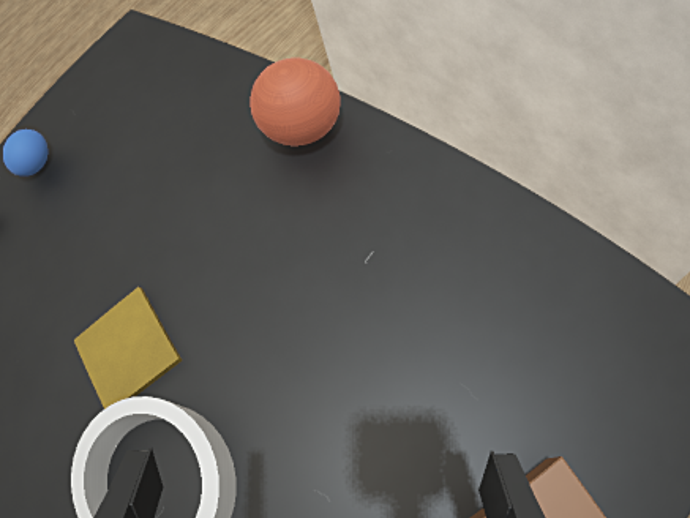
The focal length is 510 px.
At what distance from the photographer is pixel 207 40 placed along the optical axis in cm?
40.0

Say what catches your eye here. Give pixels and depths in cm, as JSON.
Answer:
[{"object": "ball", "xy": [296, 101], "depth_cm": 28.7}, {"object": "tile", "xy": [127, 349], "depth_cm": 28.9}]

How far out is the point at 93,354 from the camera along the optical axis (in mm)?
291

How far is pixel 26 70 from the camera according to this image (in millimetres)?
1477

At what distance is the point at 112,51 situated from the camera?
1.390 ft

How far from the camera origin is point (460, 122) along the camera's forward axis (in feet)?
2.303

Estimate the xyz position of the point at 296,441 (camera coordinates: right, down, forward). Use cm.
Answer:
(-2.5, 9.6, 25.6)

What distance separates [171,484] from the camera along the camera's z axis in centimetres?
25.6

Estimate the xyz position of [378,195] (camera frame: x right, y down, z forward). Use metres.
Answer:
(0.020, -0.039, 0.309)

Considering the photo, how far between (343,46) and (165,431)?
0.631 metres

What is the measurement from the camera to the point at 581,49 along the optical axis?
0.449m

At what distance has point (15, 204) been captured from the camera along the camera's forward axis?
0.368 meters
